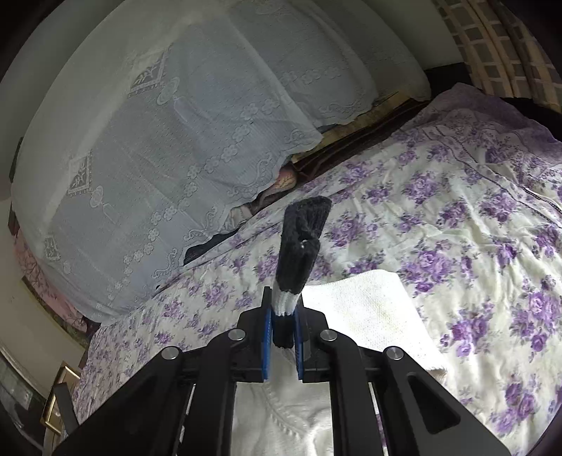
Work out how far the spot at (x=107, y=270) is from the camera's viewpoint. (Unit: cm) Number only. Answer: 67.1
How much distance lies between the spot at (x=161, y=101) and the spot at (x=405, y=249), point to point in cm? Number only. Answer: 68.9
Where along the depth axis is the spot at (x=412, y=154), counting from the camera in cm? Number only. Answer: 34.5
